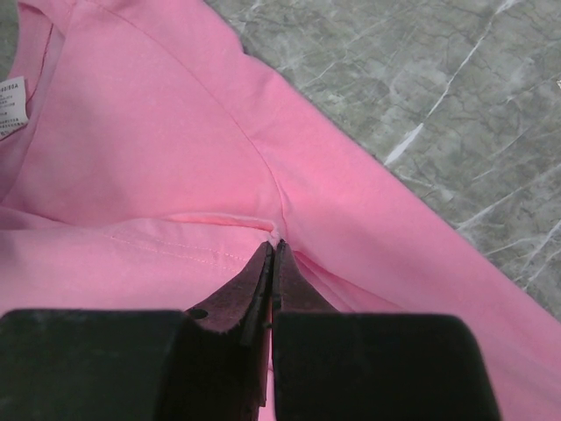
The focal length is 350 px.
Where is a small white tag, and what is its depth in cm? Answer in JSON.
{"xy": [14, 122], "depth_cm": 23.3}
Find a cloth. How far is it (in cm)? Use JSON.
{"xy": [166, 155], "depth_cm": 22.2}
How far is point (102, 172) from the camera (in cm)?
22.7
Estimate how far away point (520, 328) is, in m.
0.190
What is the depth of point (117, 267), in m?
0.220
